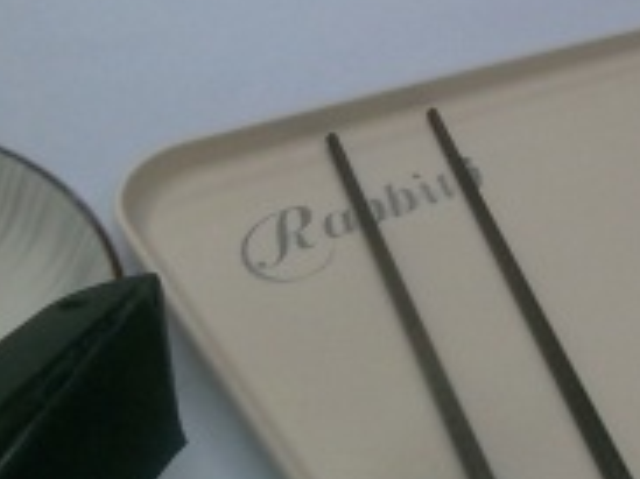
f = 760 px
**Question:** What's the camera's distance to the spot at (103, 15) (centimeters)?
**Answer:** About 35.8 cm

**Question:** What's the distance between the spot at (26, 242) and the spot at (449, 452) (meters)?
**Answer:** About 0.126 m

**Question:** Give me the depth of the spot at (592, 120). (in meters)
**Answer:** About 0.318 m

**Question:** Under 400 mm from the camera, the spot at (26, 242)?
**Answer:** Yes

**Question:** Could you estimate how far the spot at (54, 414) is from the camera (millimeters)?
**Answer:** About 72 mm

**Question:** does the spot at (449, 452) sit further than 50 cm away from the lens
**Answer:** No

